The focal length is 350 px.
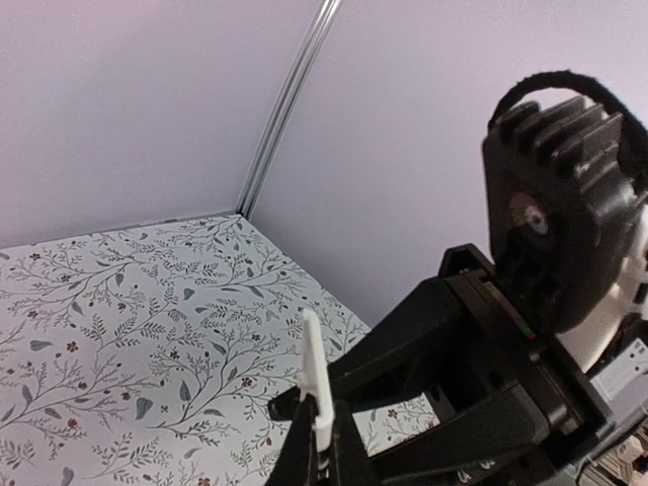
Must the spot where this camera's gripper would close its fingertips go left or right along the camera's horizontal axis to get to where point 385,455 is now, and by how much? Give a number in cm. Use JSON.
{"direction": "right", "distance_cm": 1.9}

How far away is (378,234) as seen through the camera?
700 millimetres

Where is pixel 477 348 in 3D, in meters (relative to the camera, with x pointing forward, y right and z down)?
(0.112, 0.056, 0.040)

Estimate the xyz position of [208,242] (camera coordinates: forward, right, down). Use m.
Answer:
(0.682, -0.232, 0.007)

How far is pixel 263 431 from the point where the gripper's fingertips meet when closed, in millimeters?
355

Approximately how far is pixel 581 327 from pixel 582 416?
0.100ft

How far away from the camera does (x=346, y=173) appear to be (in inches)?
28.35

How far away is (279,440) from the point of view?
38.2 cm

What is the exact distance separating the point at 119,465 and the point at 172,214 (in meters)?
0.537

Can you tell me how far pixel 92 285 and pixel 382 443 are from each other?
0.492 m

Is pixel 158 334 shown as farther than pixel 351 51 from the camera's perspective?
No

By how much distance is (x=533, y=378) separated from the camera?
9.0 cm

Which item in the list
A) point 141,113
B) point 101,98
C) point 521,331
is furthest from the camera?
point 141,113

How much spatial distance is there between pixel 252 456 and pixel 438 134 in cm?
59.9

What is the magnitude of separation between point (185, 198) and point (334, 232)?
33.6 centimetres

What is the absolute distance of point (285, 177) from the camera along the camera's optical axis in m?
0.812

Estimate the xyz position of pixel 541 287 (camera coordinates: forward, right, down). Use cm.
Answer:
(6.8, 5.1, 1.1)

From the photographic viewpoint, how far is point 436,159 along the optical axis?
2.007ft

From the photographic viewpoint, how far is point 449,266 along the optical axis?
0.144 metres

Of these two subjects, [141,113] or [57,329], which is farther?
[141,113]

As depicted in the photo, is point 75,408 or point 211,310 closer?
point 75,408

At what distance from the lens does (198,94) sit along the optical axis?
0.583 meters

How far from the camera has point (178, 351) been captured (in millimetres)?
432

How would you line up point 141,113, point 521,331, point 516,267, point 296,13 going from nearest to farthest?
point 516,267 → point 521,331 → point 141,113 → point 296,13

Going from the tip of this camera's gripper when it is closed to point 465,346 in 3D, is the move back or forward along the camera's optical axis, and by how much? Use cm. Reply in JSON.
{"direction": "forward", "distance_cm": 2.6}

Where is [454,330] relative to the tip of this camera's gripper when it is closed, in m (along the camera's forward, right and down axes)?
(0.027, 0.050, -0.017)

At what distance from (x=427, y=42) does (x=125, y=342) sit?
28.47 inches
